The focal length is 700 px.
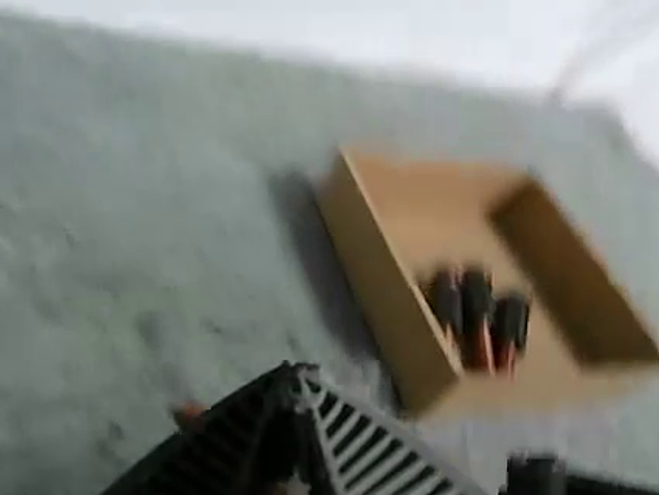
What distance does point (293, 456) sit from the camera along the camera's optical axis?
117mm

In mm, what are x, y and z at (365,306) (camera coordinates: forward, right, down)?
(370, 19, 31)

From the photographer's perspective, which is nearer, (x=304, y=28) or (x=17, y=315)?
(x=17, y=315)

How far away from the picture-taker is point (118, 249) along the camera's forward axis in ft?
1.073

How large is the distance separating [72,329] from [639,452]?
29.8 cm

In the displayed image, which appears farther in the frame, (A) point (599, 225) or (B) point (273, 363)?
(A) point (599, 225)

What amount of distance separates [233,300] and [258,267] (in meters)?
0.030

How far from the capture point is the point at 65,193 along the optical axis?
0.342 metres

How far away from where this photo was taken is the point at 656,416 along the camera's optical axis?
404 millimetres

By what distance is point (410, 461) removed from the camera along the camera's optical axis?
102mm

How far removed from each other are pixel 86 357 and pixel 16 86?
0.612 feet

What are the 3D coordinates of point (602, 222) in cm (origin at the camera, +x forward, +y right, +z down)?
(57.3, 22.3, -2.0)

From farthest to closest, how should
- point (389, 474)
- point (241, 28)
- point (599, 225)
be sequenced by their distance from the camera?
1. point (599, 225)
2. point (241, 28)
3. point (389, 474)

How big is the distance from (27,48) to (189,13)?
0.365 ft

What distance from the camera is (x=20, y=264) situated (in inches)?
11.72

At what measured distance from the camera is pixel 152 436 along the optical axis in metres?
0.262

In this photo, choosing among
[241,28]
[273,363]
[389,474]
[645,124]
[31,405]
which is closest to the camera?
[389,474]

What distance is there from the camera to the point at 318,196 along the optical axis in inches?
16.82

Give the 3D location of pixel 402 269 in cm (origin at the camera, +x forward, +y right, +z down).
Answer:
(35.0, 3.7, 1.1)

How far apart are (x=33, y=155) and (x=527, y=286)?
29.9 centimetres

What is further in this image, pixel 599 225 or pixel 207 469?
pixel 599 225

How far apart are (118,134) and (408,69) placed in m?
0.300

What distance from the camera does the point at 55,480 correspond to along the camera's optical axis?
236 mm
